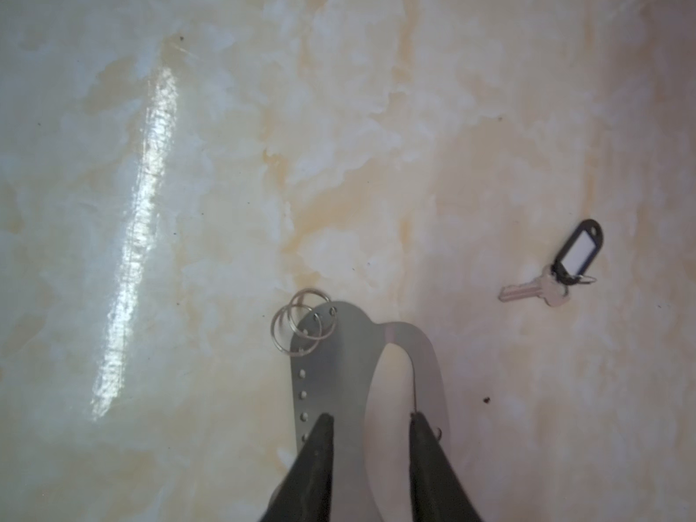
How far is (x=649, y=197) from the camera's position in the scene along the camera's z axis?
0.20 m

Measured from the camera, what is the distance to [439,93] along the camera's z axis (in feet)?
0.54

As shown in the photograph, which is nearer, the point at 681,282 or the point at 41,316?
the point at 41,316

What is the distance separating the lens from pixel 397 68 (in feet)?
0.52

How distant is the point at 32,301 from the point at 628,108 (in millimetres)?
349

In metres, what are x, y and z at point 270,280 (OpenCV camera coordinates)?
(-0.037, 0.009, 0.147)

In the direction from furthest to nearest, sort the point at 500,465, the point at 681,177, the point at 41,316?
the point at 681,177 > the point at 500,465 > the point at 41,316

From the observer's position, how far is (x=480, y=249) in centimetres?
16.9

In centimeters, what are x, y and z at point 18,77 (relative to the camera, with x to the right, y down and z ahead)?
(-13.1, -6.9, 13.0)

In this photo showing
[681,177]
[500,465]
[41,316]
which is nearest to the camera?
[41,316]

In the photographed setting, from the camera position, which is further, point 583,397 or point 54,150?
point 583,397

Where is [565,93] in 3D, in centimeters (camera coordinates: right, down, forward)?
(14.1, -10.2, 18.1)

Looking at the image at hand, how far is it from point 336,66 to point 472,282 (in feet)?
0.43

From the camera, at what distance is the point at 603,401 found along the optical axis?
0.19 metres

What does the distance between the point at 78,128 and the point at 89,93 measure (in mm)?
15

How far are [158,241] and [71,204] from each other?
0.112 feet

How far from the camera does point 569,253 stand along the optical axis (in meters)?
0.18

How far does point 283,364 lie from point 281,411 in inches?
0.86

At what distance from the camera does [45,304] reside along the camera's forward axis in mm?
131

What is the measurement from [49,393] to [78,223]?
67 millimetres

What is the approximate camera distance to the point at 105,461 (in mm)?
135

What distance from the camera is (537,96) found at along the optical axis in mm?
177
